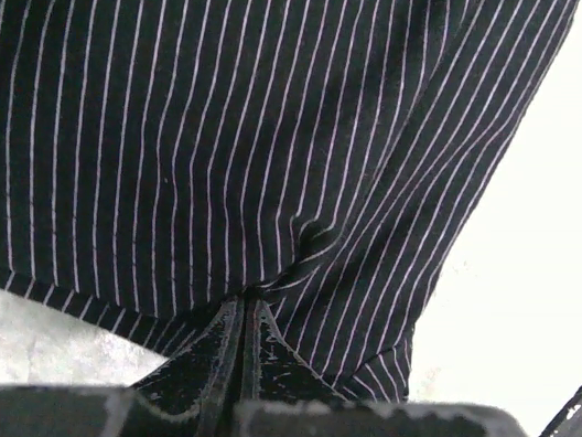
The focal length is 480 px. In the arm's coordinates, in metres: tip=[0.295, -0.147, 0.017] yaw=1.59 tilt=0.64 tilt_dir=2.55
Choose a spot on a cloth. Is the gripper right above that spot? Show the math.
Cloth: at (141, 150)
Spot straight below the gripper: (241, 299)
Error right in the image ~ -0.028 m
Error up in the image ~ 0.050 m
Image right, in the arm's axes = (cos(yaw), sin(yaw)) = (cos(1.59), sin(1.59)) = (-0.019, 1.000)
Image up, in the arm's axes = (-sin(yaw), cos(yaw)) = (-1.000, -0.019)
Move = error right * image right + error up * image up = -0.028 * (-0.019, 1.000) + 0.050 * (-1.000, -0.019) = (-0.049, -0.029) m
Target = tip + move = (0.295, -0.147) + (-0.049, -0.029) = (0.246, -0.176) m
Distance to move = sqrt((-0.049)**2 + (-0.029)**2) = 0.057 m
Lined up (within 0.02 m)? 0.057 >= 0.02, so no
